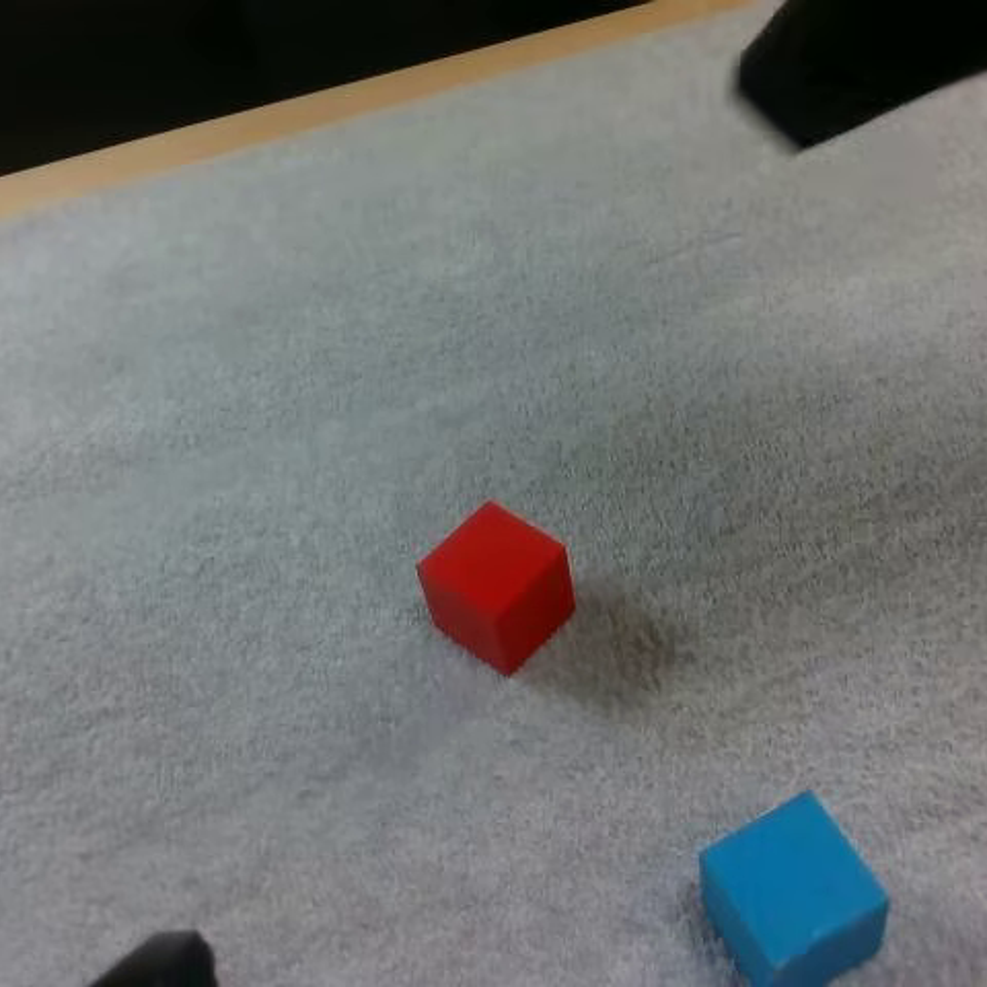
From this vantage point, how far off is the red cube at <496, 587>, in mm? approx. 399 millimeters
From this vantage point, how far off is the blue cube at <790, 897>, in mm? approx. 332 millimeters
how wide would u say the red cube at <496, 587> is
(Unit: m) approx. 0.049 meters
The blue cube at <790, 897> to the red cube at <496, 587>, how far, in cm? approx. 13.1 centimeters
